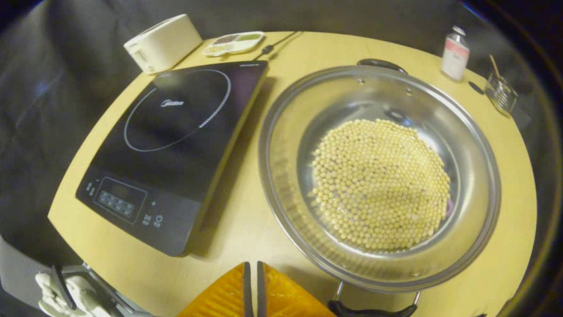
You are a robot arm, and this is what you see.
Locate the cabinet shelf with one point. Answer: This photo doesn't show any cabinet shelf.
At which pixel can you see the black induction cooktop, and how far away, in millimeters? Answer: (170,153), 213 mm
Along the viewing direction, how far away is the wide steel pot at pixel (289,159)? Answer: Around 212 mm.
